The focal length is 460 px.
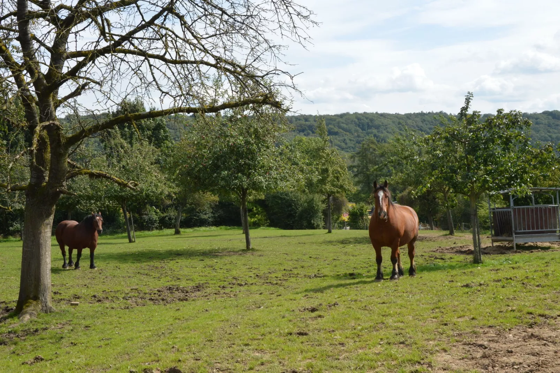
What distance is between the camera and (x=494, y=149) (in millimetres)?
13555

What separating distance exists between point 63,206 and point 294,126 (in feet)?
95.8

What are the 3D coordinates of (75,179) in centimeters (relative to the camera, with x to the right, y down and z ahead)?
(-1267, -42, 2864)

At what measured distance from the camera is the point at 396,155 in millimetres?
31453

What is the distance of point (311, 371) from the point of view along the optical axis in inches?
219

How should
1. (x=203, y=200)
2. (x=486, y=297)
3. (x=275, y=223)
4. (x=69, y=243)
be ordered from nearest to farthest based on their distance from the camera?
(x=486, y=297), (x=69, y=243), (x=203, y=200), (x=275, y=223)

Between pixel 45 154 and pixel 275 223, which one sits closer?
pixel 45 154

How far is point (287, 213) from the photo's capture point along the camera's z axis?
2163 inches

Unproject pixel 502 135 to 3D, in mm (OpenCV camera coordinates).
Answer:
(6497, -1483, 13508)

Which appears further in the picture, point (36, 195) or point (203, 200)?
point (203, 200)

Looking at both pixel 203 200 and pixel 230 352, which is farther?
pixel 203 200

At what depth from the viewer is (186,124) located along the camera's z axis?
8922mm

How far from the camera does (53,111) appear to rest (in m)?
9.21

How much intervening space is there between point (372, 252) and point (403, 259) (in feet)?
10.6

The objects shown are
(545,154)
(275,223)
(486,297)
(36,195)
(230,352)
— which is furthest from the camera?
(275,223)

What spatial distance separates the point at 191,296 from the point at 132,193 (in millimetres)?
19761

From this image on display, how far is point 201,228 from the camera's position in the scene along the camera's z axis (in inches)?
2026

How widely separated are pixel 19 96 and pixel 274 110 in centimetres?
467

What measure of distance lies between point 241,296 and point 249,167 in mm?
11830

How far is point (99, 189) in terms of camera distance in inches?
1142

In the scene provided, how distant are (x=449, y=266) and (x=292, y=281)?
4666mm

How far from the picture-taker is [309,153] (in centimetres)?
3847

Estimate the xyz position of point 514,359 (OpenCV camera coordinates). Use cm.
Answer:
(265, 196, 524)
